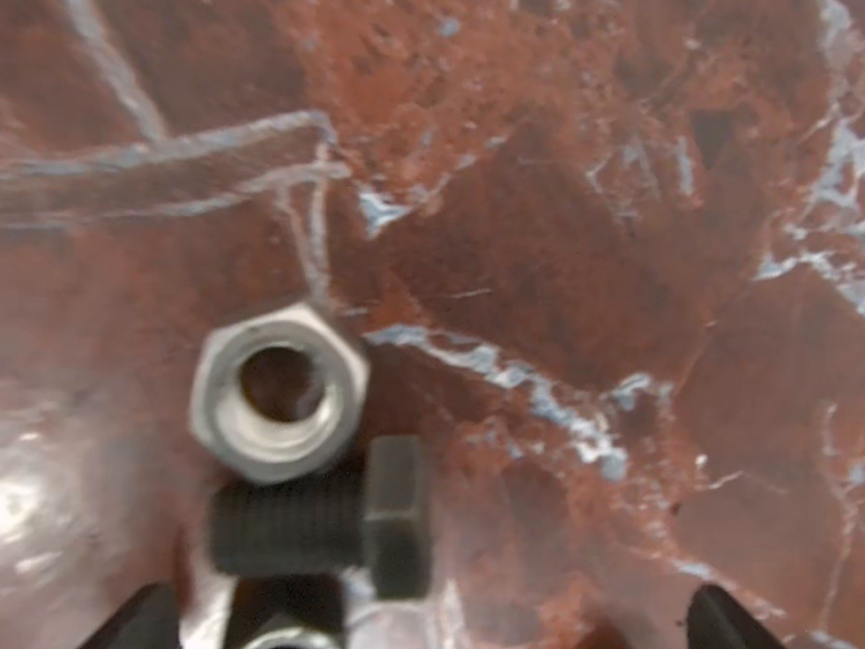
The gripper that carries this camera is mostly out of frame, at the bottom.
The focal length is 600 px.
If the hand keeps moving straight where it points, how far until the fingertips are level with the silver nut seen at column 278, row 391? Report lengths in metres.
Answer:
The silver nut seen at column 278, row 391: 0.020 metres.
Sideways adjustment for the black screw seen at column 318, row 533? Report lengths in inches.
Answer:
0.7 inches to the left.
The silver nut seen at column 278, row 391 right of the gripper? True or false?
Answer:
false
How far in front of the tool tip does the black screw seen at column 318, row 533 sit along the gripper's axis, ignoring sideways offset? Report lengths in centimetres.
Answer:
0.5 centimetres ahead.
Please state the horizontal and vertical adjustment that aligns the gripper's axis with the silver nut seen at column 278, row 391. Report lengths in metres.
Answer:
The gripper should go 0.026 metres to the left and 0.029 metres up.
